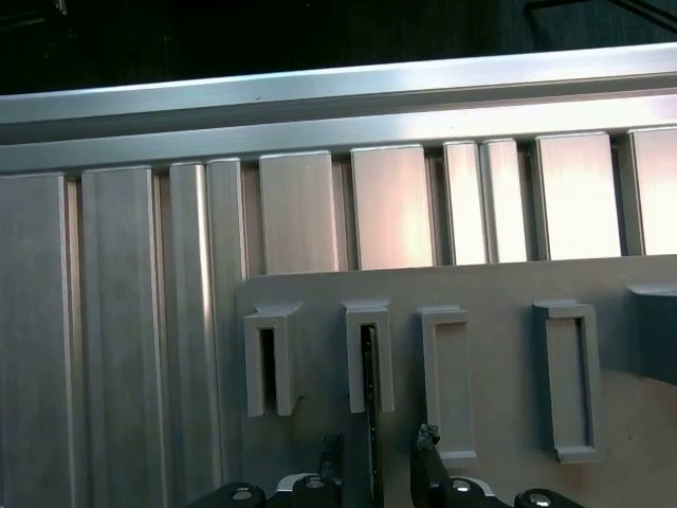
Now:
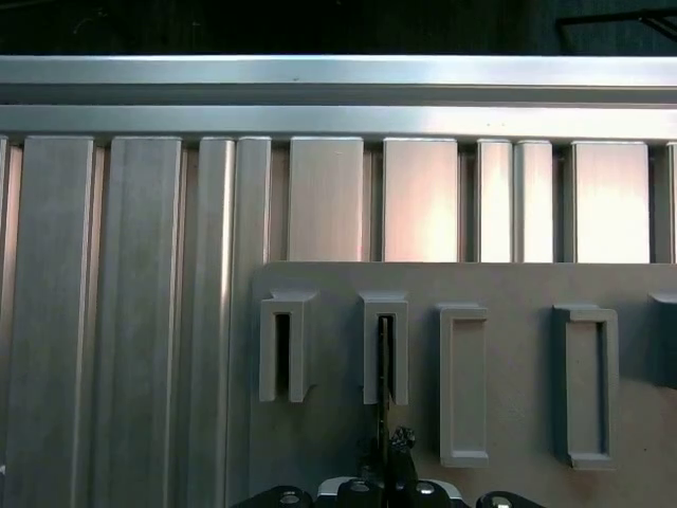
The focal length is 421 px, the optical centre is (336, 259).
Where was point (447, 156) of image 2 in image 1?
[415, 161]
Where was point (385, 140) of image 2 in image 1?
[352, 151]
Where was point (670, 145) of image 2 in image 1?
[630, 133]
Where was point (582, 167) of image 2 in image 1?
[547, 162]
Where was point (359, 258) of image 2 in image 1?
[337, 268]
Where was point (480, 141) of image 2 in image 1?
[446, 144]
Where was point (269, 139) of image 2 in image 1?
[237, 160]
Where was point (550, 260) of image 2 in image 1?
[525, 259]
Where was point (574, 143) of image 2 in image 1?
[538, 138]
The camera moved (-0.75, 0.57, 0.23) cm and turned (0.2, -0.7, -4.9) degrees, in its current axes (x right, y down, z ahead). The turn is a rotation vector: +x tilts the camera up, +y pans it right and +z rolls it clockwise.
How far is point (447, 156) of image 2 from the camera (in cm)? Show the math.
In image 1: (415, 161)
Lens distortion: small
Corrected for the turn = (415, 161) rotated by (-0.2, 0.7, 4.9) degrees = (428, 170)
Shift in x = 428 − 447 = -19 px
Pixels from centre = 428 − 336 = 92 px
Depth = (focal length × move right − pixels from centre × move ahead) / shift = (421 × (-0.75) − 92 × 0.23) / (-19) = (-315.75 − 21.16) / (-19) = -336.91 / (-19) = 17.7 cm
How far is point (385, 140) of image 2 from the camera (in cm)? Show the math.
In image 1: (352, 151)
Lens distortion: small
Corrected for the turn = (352, 151) rotated by (-0.2, 0.7, 4.9) degrees = (366, 154)
Shift in x = 366 − 385 = -19 px
Pixels from centre = 366 − 336 = 30 px
Depth = (focal length × move right − pixels from centre × move ahead) / shift = (421 × (-0.75) − 30 × 0.23) / (-19) = (-315.75 − 6.9) / (-19) = -322.65 / (-19) = 17.0 cm
